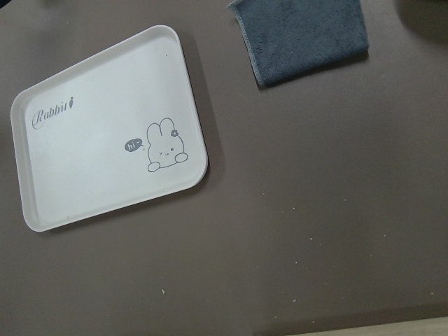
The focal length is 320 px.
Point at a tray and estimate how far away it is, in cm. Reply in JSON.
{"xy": [108, 134], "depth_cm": 45.4}
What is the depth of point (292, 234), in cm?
35.5
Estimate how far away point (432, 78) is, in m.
0.319
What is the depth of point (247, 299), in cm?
36.7
